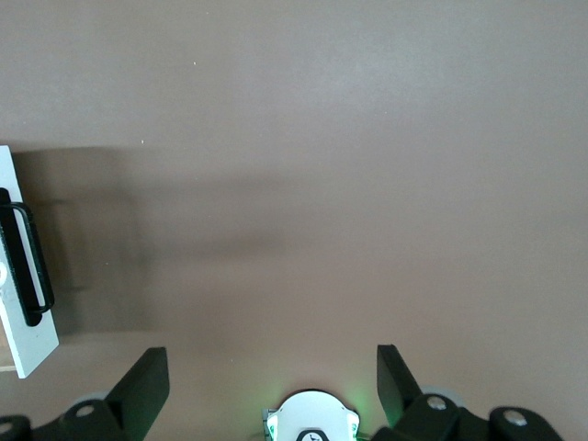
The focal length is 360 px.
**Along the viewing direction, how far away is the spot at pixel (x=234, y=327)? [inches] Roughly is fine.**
27 inches

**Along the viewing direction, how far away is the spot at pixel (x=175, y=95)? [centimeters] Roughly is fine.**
57 centimeters

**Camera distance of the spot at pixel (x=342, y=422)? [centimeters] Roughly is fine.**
69 centimeters

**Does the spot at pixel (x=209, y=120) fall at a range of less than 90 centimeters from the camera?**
yes

